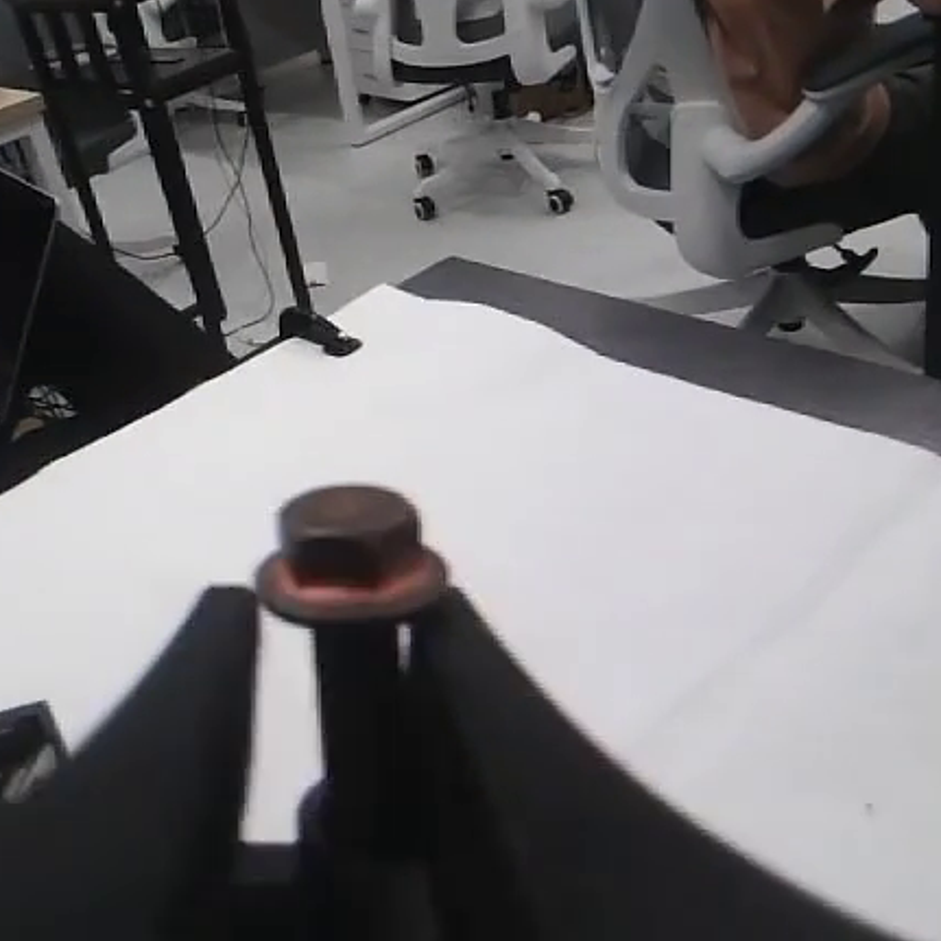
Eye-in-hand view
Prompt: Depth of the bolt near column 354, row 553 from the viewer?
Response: around 10.9 cm

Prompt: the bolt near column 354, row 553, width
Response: around 1.5 cm

